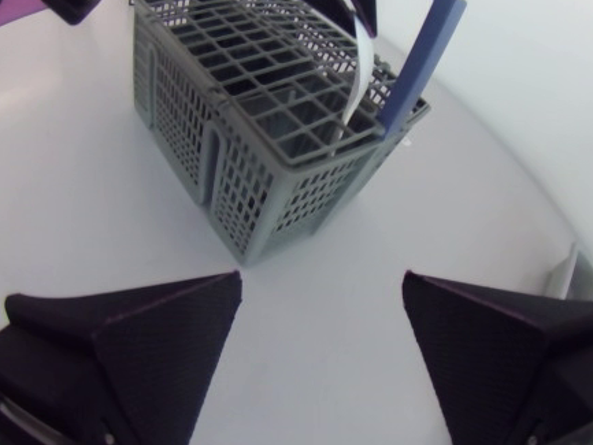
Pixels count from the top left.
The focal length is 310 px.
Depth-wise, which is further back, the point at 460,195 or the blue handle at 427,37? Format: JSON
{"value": "point at 460,195"}

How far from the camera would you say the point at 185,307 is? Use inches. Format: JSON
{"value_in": 2.9}

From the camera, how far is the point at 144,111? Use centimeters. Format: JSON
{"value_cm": 25.5}

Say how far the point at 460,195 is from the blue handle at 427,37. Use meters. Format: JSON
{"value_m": 0.295}

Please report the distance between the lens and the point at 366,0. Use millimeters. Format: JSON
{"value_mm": 86}

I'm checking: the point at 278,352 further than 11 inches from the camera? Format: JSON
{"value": false}

